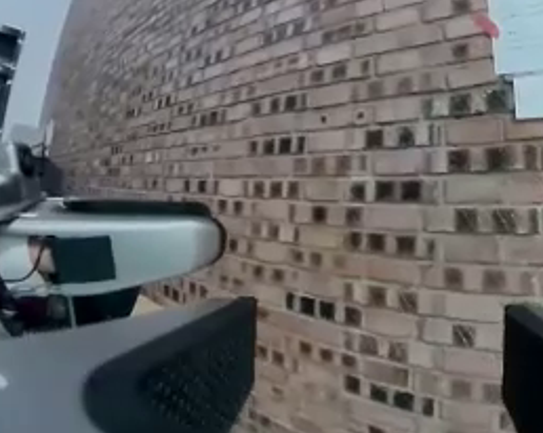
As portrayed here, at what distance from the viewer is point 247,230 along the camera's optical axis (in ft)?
3.261

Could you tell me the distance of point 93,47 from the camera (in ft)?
8.418

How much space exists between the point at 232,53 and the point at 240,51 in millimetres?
47

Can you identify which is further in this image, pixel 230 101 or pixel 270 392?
pixel 230 101

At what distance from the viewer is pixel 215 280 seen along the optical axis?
3.651 ft

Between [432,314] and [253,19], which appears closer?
[432,314]

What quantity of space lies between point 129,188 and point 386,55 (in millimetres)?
1415

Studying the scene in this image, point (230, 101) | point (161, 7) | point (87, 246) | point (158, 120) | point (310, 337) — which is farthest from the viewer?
point (161, 7)

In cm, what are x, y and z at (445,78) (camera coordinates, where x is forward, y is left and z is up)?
(55.5, -35.5, 28.7)

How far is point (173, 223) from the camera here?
0.143m

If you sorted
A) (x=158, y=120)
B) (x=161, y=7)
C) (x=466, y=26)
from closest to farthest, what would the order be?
(x=466, y=26) < (x=158, y=120) < (x=161, y=7)

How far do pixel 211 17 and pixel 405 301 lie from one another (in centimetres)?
126.6

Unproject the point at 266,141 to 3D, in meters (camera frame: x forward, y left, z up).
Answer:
(0.937, 0.021, 0.216)

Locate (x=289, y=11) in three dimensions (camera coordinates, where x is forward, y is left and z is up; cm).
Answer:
(88.5, -2.3, 63.7)

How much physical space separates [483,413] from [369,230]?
466 millimetres

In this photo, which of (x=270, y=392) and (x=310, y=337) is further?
(x=270, y=392)

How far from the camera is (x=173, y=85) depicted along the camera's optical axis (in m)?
1.371

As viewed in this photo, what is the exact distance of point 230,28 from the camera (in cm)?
109.8

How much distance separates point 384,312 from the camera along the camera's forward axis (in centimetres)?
68.0

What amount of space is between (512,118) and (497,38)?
0.181m

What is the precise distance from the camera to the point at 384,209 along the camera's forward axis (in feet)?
2.206

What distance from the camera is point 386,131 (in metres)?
0.662

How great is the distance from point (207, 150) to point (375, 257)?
727 mm
